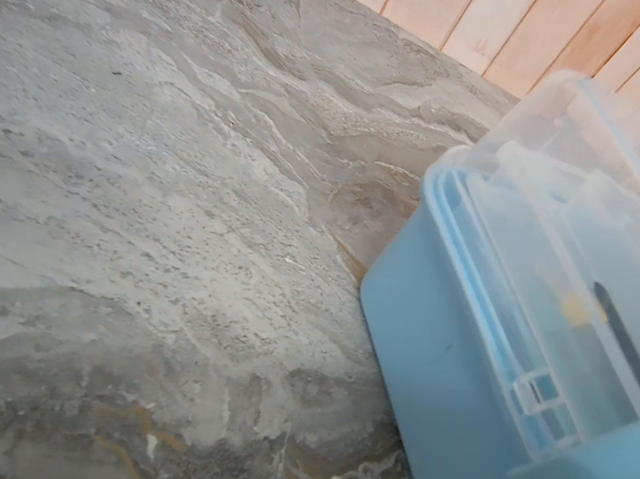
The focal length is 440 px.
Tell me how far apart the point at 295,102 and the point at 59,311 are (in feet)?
0.553

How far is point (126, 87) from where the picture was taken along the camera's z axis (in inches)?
8.90

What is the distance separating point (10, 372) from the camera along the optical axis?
0.473 feet

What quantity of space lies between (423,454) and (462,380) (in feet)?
0.123

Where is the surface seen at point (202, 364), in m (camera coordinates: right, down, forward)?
(-0.039, 0.042, 0.166)

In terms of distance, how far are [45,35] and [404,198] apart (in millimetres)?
185

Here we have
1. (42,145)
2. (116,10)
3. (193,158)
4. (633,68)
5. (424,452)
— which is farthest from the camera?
(633,68)

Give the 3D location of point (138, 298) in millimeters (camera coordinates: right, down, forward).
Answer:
(-61, 20, 171)

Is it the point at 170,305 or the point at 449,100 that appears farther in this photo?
the point at 449,100

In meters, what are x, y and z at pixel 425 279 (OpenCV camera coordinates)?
(0.042, 0.015, 0.166)

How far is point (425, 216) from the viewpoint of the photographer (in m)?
0.166

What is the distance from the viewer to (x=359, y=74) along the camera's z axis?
1.090ft

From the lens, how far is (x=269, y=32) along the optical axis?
0.307m

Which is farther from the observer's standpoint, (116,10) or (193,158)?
(116,10)

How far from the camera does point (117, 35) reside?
0.795 ft

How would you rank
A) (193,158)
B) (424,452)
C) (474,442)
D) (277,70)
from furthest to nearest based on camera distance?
(277,70), (193,158), (424,452), (474,442)

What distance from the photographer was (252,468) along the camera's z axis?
5.94 inches

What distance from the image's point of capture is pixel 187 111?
23.4cm

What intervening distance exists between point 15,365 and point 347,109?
0.219 meters

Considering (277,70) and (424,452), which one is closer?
(424,452)

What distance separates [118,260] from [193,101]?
95mm

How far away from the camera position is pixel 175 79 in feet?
0.795
